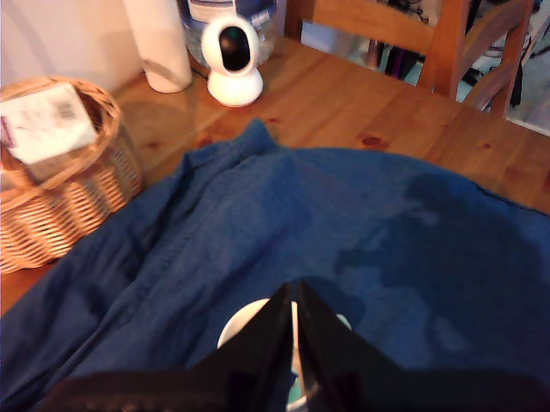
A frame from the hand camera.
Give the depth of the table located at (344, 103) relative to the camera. ~23.3 in
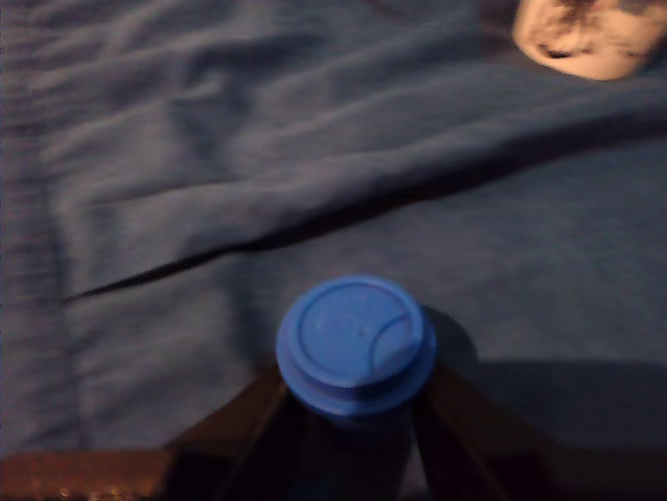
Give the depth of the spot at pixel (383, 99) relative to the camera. ~8.4 in
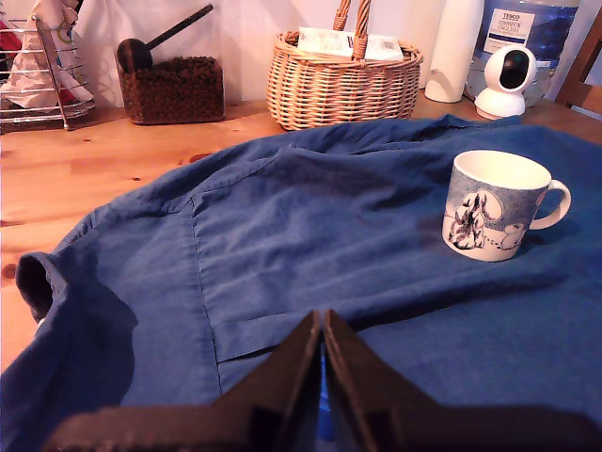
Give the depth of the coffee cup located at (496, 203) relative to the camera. ~14.3 in
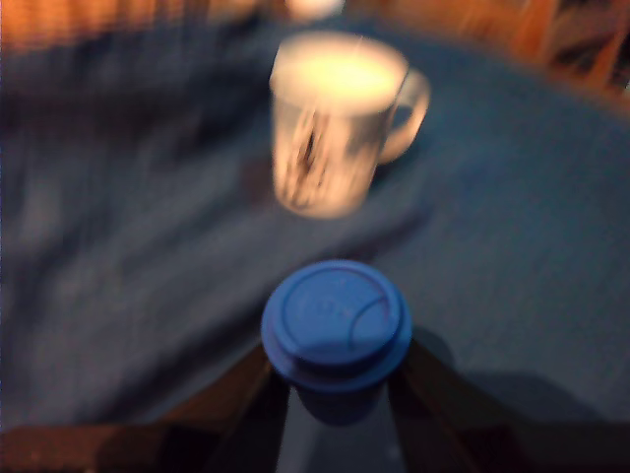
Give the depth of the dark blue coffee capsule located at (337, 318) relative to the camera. ~3.9 in
